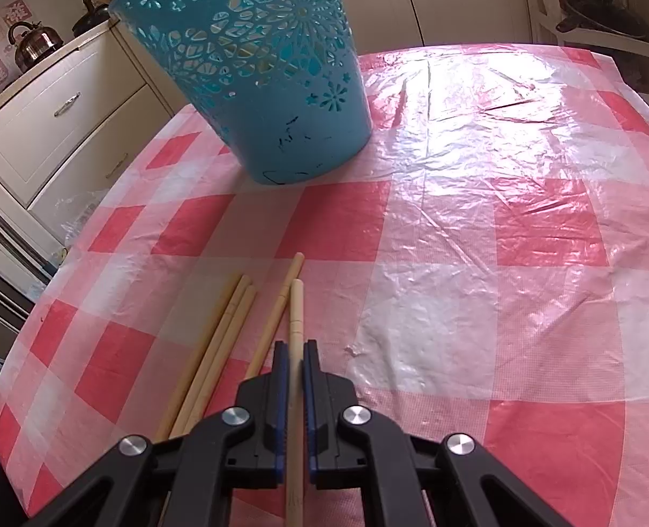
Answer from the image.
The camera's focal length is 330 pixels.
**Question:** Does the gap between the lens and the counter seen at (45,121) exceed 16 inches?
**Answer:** Yes

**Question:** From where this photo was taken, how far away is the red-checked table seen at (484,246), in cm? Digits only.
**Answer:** 13

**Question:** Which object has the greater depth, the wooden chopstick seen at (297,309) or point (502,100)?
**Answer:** point (502,100)

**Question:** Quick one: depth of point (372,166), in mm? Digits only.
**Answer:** 188

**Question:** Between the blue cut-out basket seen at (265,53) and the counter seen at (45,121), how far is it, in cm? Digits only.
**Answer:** 115

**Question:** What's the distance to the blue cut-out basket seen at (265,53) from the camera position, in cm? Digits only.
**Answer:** 13

